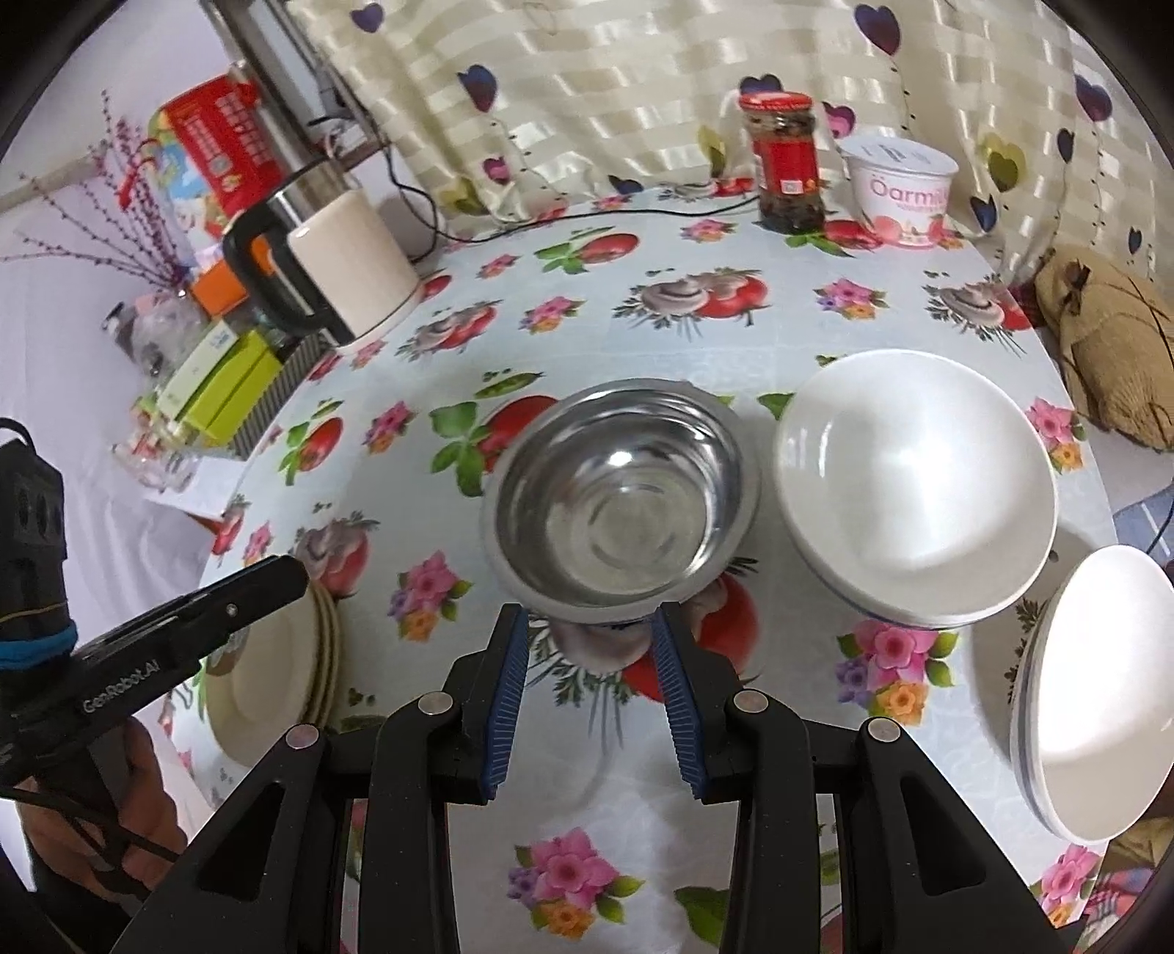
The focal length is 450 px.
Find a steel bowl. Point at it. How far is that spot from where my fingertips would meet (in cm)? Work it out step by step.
Where the fingertips would meet: pixel (589, 623), depth ≈ 12.9 cm
Steel bowl: pixel (625, 498), depth ≈ 23.9 cm
Forward = object depth - fingertip depth = 23.9 - 12.9 = 11.0 cm
Right of the fingertips ≈ 2.0 cm
Down from the fingertips ≈ -3.7 cm
Straight-line distance = √(forward² + right² + down²) = √(11.0² + 2.0² + (-3.7)²) = 11.8 cm
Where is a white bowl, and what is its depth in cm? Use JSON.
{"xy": [915, 481], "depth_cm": 15.1}
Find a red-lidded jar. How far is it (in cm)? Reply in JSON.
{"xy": [784, 173], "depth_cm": 28.2}
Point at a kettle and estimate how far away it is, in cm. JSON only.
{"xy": [344, 279], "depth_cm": 41.5}
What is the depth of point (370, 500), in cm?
31.5
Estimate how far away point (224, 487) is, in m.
0.459
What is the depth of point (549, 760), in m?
0.178
